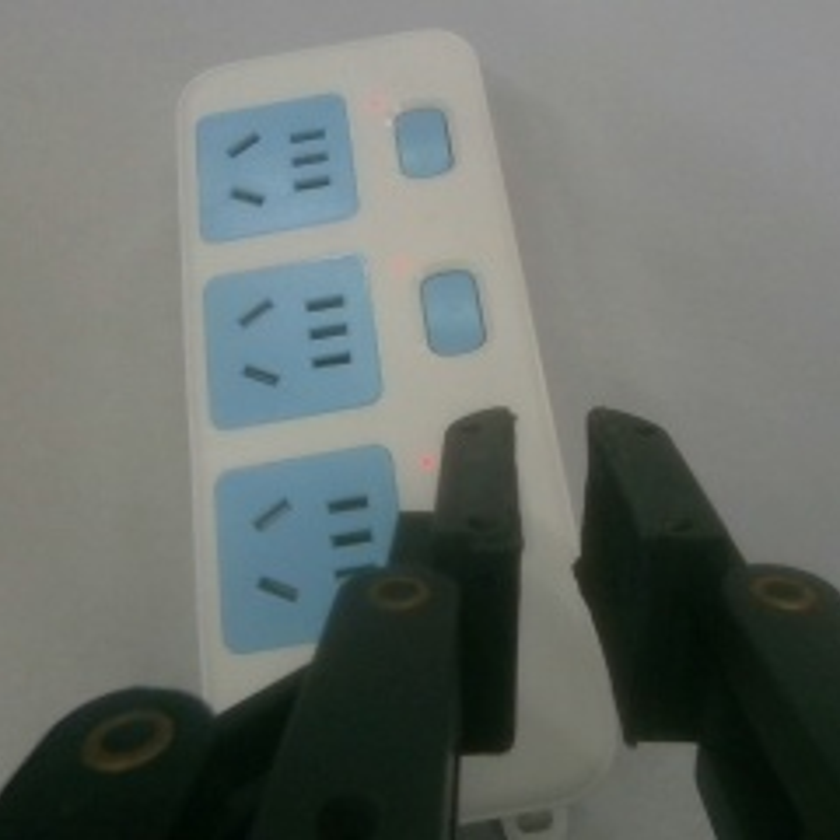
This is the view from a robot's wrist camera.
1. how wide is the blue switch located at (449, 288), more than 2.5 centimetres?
no
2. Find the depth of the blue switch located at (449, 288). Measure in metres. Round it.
approx. 0.15 metres
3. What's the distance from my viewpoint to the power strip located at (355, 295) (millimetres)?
approx. 154 millimetres
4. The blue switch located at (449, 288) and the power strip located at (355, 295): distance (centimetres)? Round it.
approx. 2 centimetres
